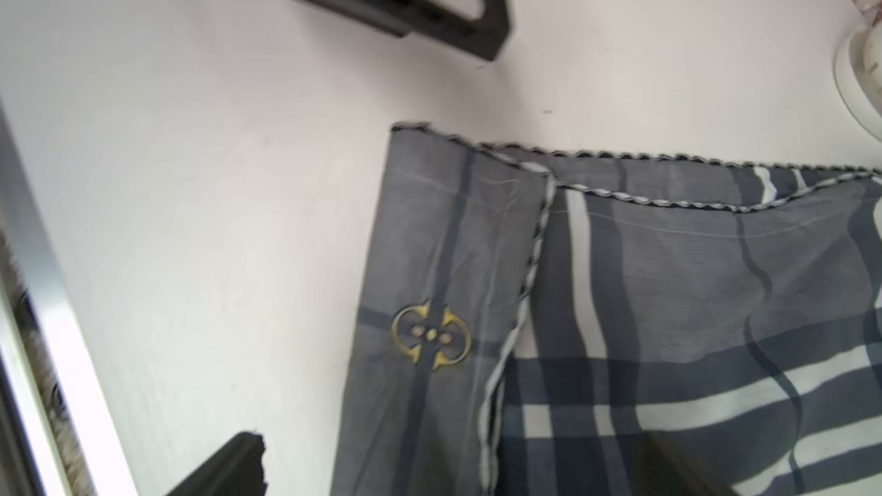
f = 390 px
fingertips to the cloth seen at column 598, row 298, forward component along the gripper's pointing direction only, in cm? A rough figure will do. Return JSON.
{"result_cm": 13}
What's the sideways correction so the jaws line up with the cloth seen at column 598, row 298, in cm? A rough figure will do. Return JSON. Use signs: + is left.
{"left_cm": -9}
